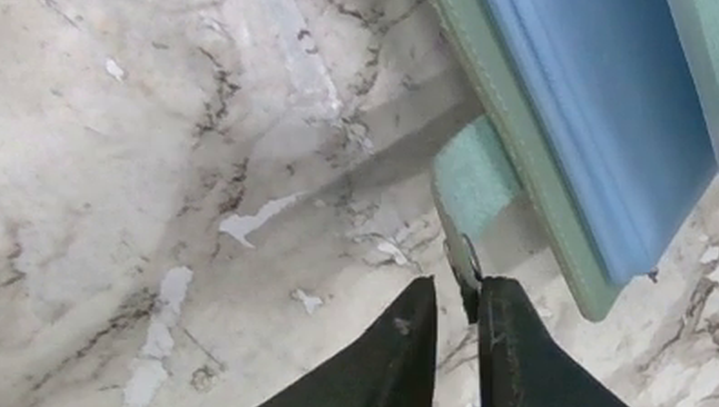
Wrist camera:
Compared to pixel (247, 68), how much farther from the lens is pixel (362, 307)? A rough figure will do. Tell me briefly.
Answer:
Around 3 cm, I think.
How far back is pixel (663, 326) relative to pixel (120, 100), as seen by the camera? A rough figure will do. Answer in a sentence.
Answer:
Pixel (663, 326) is 8 cm farther back.
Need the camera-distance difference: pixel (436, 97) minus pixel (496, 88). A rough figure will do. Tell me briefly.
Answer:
Roughly 3 cm.
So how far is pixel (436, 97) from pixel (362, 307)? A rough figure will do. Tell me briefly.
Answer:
6 cm or so.
